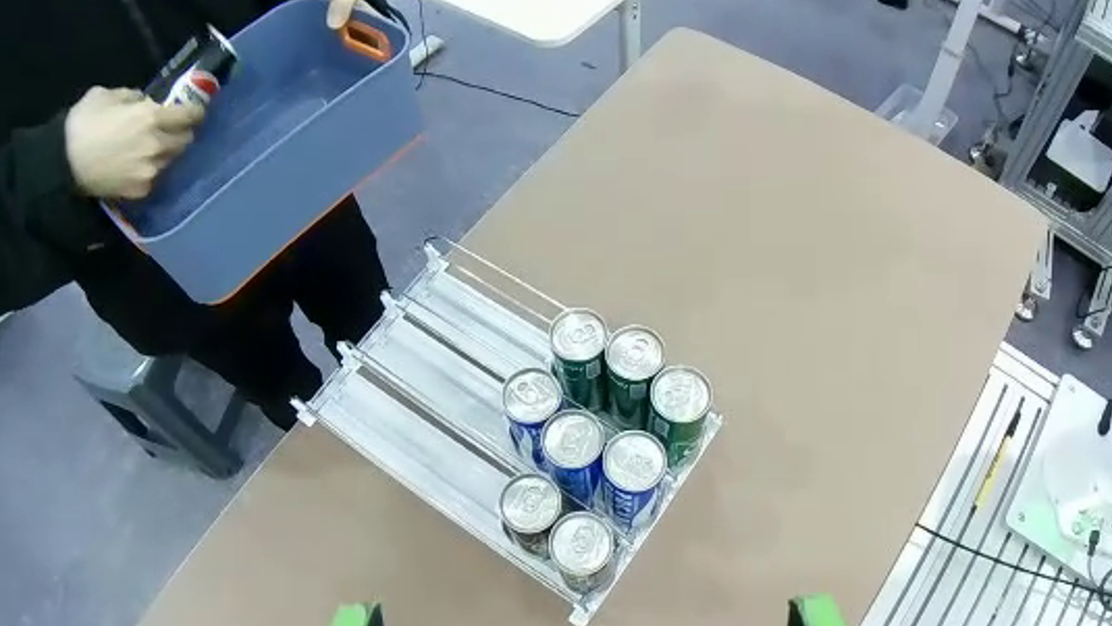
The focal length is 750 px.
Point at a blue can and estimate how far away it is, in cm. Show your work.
Location: (574, 433)
Endpoints: (545, 458), (599, 458)
Apparent size = 599 - 545 = 54 px
True size ≈ 4.3 cm
Distance = focal length × true size / apparent size = 750 × 4.3 / 54 = 59.7 cm
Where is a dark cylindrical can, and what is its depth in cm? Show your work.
Location: (528, 502)
Endpoints: (518, 543), (539, 475)
Apparent size = √((539 - 518)² + (543 - 475)²) = 71 px
True size ≈ 5.9 cm
Distance = focal length × true size / apparent size = 750 × 5.9 / 71 = 62.3 cm
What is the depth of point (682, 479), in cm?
72.0
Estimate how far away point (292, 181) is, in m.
0.56
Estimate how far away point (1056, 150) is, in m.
1.68
